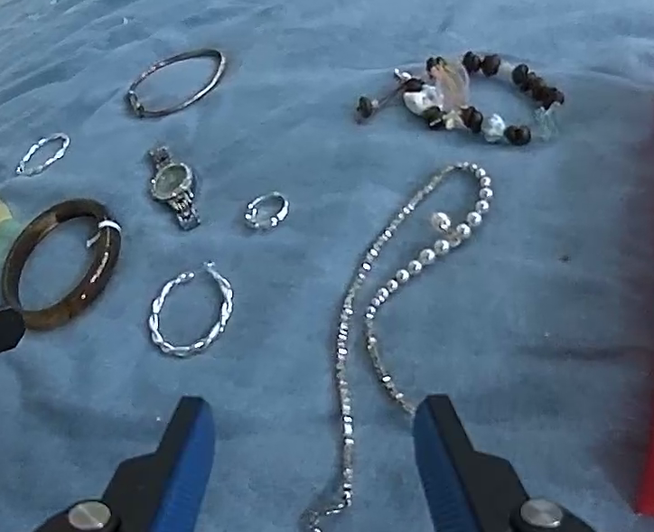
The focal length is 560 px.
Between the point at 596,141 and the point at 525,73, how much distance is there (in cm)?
5.0

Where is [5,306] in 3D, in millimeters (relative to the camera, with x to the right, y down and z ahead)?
(-131, 17, 200)

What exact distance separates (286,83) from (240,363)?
164 mm

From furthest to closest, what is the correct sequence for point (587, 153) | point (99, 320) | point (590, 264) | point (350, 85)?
point (350, 85), point (99, 320), point (587, 153), point (590, 264)

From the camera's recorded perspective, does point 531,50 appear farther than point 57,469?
Yes

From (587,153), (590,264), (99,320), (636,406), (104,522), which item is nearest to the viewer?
(104,522)

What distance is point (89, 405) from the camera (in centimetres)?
21.3

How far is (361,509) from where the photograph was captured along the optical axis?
159 mm

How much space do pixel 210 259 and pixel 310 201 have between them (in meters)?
0.050

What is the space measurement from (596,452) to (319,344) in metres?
0.102

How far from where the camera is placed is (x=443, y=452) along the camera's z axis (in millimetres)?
98

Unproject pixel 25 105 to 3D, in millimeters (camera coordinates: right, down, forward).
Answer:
(-237, -127, 379)

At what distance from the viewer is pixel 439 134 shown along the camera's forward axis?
0.238 metres

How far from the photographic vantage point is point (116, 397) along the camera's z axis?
0.211 m

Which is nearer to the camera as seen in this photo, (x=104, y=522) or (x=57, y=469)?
(x=104, y=522)

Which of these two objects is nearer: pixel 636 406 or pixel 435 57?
pixel 636 406

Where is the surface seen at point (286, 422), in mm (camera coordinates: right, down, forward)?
(-14, 53, 184)

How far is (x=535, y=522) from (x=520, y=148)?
17.7 cm

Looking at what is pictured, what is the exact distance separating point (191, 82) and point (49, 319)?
17.0 cm

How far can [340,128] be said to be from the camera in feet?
0.849

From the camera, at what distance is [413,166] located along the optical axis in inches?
9.09

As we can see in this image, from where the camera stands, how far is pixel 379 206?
0.224 m

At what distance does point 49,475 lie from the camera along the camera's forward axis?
0.199m
